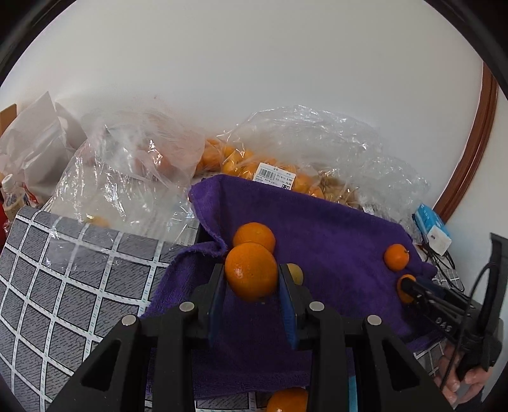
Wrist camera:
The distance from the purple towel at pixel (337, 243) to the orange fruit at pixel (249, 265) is 0.182 meters.
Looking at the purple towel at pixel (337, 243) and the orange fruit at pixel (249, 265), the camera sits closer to the orange fruit.
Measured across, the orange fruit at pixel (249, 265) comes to 0.029 meters.
